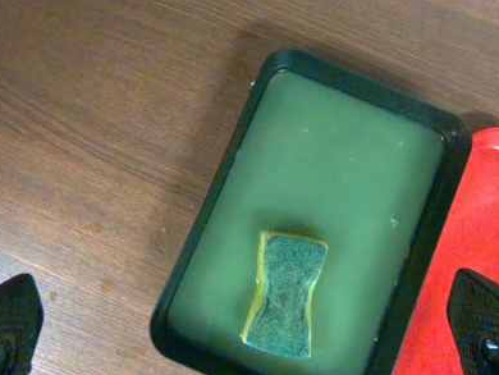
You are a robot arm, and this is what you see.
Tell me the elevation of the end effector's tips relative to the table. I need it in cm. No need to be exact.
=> 28 cm.
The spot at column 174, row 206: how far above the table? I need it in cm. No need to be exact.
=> 0 cm.
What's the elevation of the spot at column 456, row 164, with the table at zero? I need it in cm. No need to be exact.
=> 3 cm.
